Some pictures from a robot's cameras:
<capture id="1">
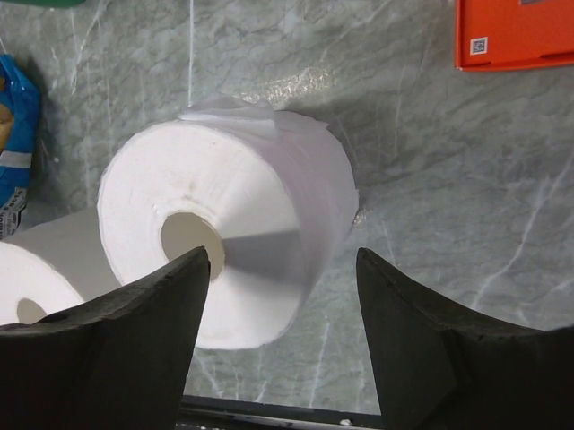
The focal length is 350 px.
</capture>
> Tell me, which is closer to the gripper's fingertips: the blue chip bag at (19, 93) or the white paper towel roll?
white paper towel roll
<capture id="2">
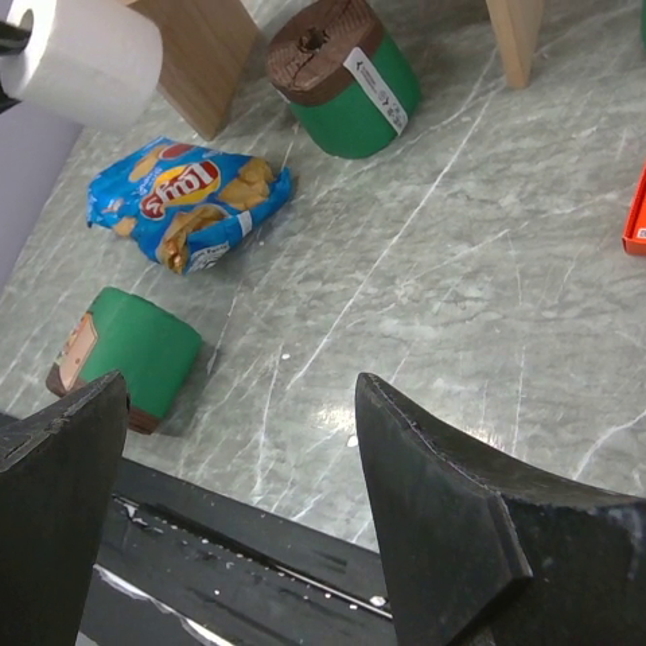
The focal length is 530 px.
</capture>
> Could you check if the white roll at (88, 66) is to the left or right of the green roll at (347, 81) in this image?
left
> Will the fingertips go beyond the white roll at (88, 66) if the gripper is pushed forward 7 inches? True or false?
false
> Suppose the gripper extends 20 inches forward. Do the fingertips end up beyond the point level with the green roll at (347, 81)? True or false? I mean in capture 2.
true
